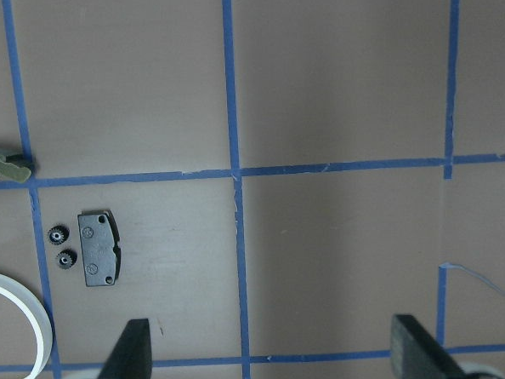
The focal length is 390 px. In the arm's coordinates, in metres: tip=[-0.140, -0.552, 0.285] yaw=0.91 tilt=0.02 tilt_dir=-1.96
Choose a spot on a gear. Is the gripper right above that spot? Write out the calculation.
Gear: at (58, 233)
Where the gripper would land: (253, 202)
Offset right in the picture ≈ -0.230 m
Offset up in the picture ≈ -0.032 m
Picture right, in the arm's axes = (cos(yaw), sin(yaw)) = (cos(0.91), sin(0.91)) = (0.614, 0.790)
Picture up, in the arm's axes = (-sin(yaw), cos(yaw)) = (-0.790, 0.614)
Move = offset right · picture right + offset up · picture up = -0.230 · (0.614, 0.790) + (-0.032) · (-0.790, 0.614) = (-0.116, -0.201) m
Target = tip + move = (-0.140, -0.552) + (-0.116, -0.201) = (-0.256, -0.753) m
Length of the move = √((-0.116)² + (-0.201)²) = 0.232 m
Lined up (within 0.02 m)? 0.232 ≥ 0.02, so no
